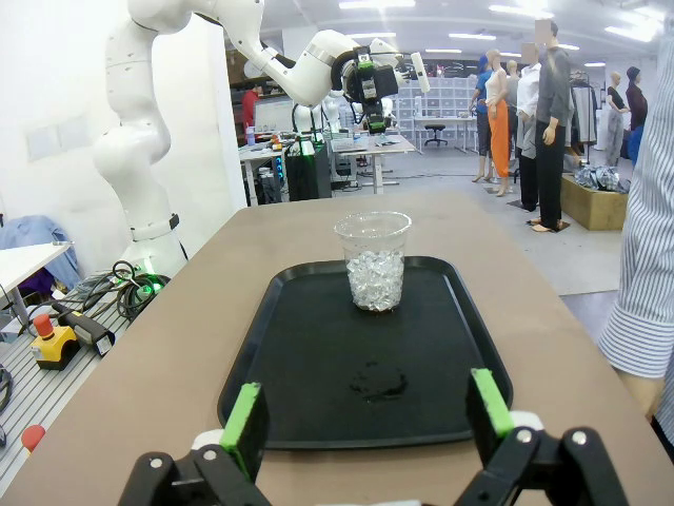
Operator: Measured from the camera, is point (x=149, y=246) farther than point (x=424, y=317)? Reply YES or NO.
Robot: YES.
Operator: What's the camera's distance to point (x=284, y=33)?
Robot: 528.1cm.
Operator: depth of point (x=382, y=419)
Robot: 29.4cm.
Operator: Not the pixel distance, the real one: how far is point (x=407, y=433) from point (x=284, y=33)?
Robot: 632.6cm.
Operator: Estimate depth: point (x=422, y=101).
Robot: 533.4cm.
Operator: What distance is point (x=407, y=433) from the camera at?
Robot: 27.5cm.
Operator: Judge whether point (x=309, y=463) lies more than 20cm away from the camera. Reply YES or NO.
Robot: YES.
